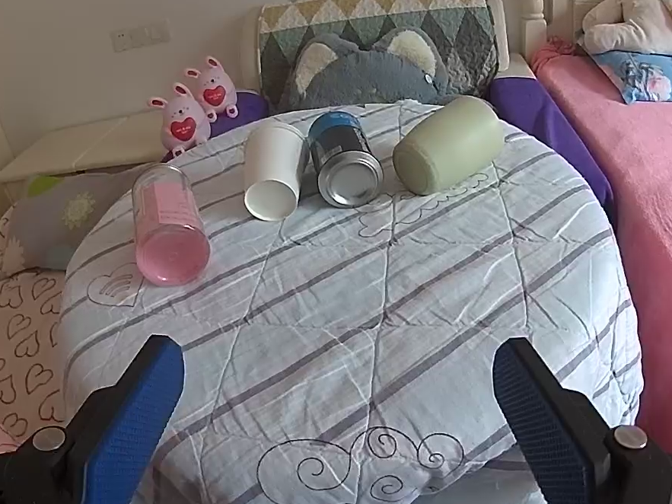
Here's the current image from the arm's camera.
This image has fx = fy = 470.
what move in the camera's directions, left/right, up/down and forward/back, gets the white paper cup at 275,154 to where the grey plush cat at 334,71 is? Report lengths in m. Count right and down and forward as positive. (+0.058, -0.305, +0.664)
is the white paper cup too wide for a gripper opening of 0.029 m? Yes.
